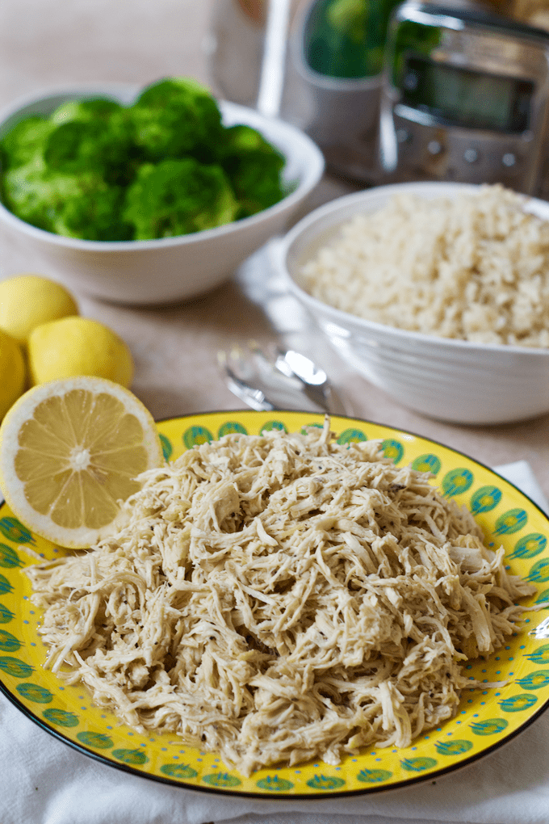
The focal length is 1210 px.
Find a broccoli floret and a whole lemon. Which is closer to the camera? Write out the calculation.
Broccoli floret: at (178, 199), depth ~ 73.9 cm
Whole lemon: at (77, 352), depth ~ 66.2 cm
Comparison: 66.2 < 73.9
Closer: whole lemon
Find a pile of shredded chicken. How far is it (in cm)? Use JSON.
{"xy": [279, 600], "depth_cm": 51.8}
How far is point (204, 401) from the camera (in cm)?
72.2
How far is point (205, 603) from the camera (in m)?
0.52
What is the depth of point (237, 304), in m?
0.82
